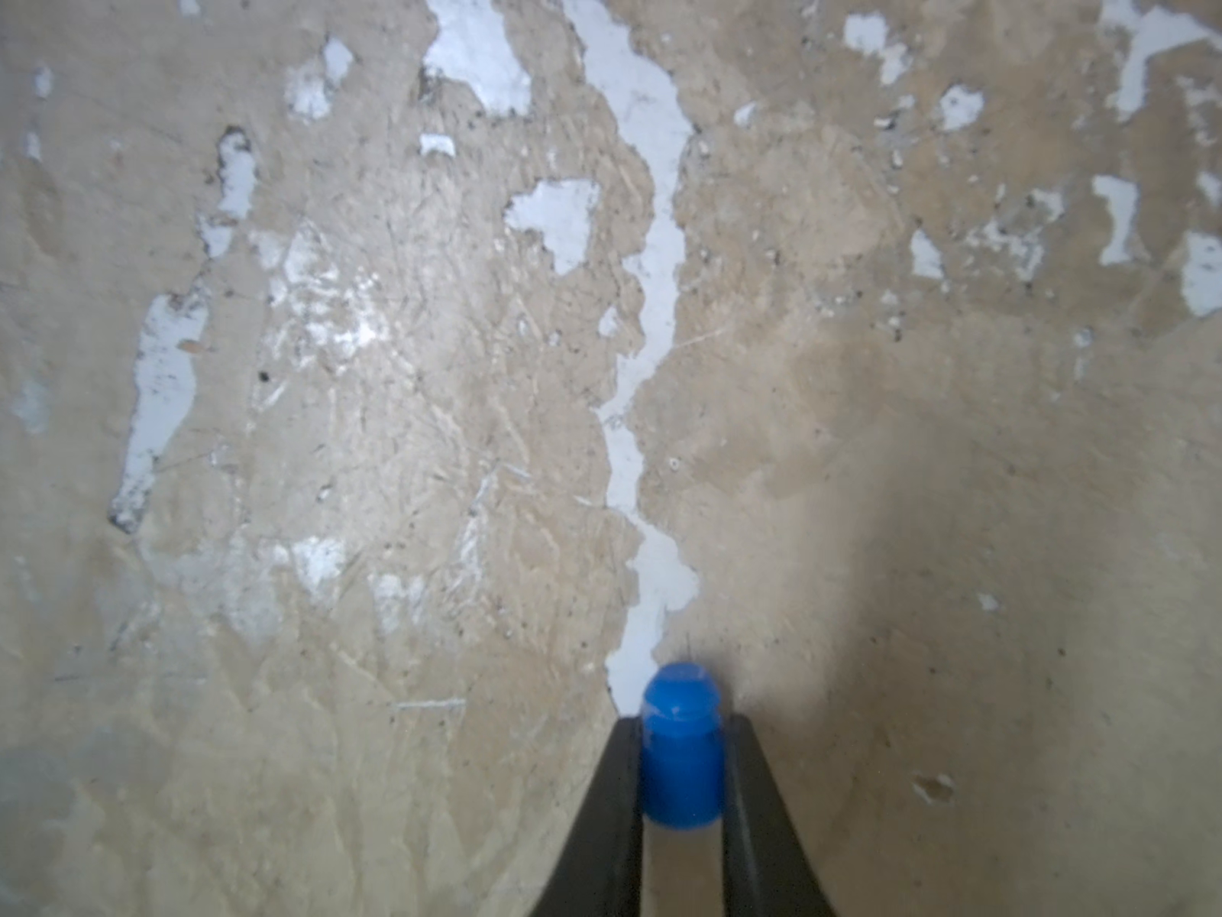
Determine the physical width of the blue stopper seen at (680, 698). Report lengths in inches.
0.5 in
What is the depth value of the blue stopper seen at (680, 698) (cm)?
8.7 cm
